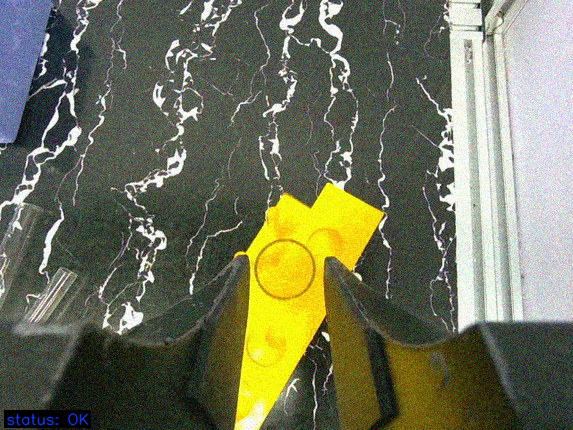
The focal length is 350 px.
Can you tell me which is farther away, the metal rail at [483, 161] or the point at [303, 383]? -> I think the metal rail at [483, 161].
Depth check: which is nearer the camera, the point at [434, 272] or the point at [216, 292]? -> Should be the point at [216, 292].
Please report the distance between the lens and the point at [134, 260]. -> Depth: 11.7 inches.
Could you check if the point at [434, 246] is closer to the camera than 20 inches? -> yes
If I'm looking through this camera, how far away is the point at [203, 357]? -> The point at [203, 357] sits about 2.8 inches away.
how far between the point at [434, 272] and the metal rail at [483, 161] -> 4.7 inches or so.
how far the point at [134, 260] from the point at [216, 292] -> Around 8.9 inches.
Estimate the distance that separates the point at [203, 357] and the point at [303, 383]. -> That's roughly 8.6 inches.
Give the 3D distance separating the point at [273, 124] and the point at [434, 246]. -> I get 7.0 inches.
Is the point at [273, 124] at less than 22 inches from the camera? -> yes
